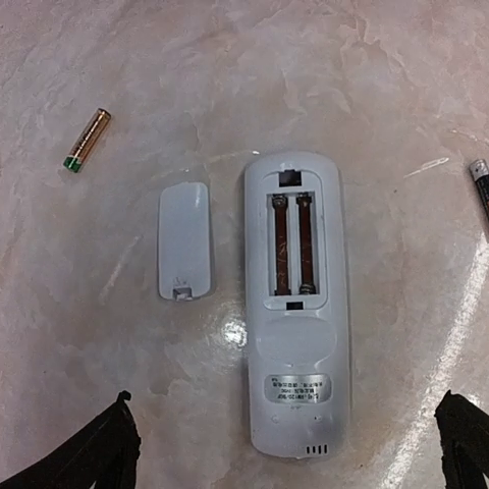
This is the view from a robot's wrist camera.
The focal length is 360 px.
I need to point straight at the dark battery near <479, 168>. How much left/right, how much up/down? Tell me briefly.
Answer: 0.105 metres right and 0.049 metres up to line up with the dark battery near <479, 168>.
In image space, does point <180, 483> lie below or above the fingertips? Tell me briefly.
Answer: Point <180, 483> appears below the fingertips in the frame.
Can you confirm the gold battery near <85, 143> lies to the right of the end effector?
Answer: no
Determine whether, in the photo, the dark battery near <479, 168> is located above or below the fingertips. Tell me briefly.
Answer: The dark battery near <479, 168> appears above the fingertips in the photo.
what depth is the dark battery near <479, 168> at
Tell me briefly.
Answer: Around 0.171 metres.
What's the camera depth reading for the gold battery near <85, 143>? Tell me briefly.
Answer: Roughly 0.194 metres from the viewpoint.
